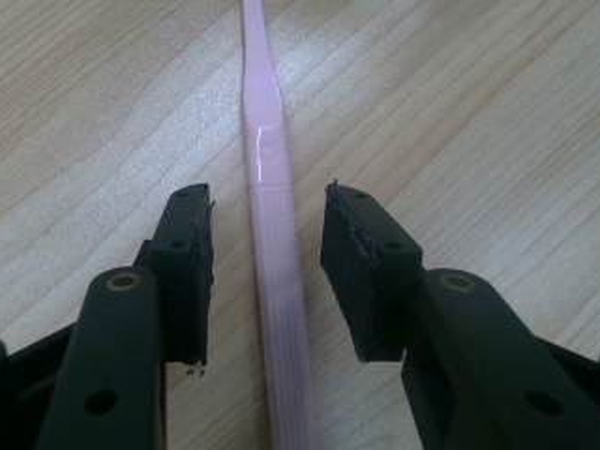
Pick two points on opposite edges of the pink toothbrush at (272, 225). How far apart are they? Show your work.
Physical size ~ 1.2 cm
Endpoints: (254, 227), (293, 223)
Apparent size = sqrt((293 - 254)**2 + (227 - 223)**2) = 39 px
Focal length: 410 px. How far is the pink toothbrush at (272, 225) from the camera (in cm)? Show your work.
Distance = focal length * physical size / apparent size = 410 * 1.2 / 39 = 12.6 cm
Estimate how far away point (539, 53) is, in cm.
13.0
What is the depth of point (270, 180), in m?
0.123
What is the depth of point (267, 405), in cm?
12.2
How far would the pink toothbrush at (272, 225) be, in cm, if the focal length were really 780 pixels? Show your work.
Distance = focal length * physical size / apparent size = 780 * 1.2 / 39 = 24.0 cm
